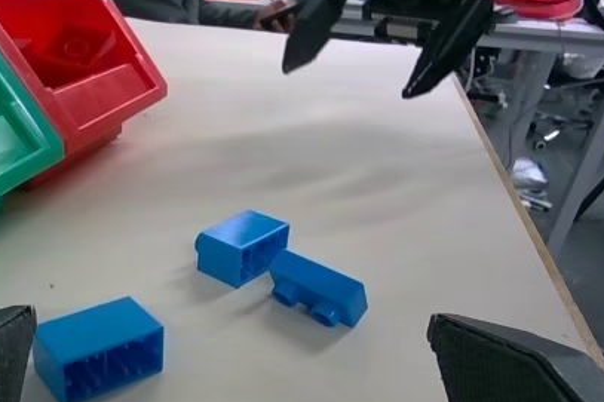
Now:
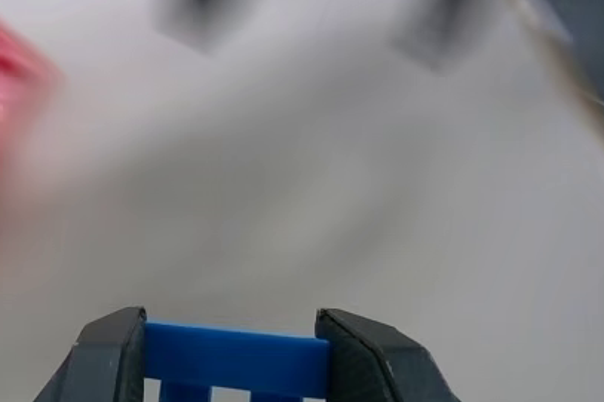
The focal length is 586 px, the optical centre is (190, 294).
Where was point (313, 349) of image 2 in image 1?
on the gripper
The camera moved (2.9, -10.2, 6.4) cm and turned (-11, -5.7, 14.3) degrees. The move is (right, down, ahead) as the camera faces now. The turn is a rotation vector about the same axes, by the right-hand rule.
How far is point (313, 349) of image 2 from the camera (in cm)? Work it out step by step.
In image 1: it moves with the camera, so can't triangulate
Depth ≈ 9.8 cm
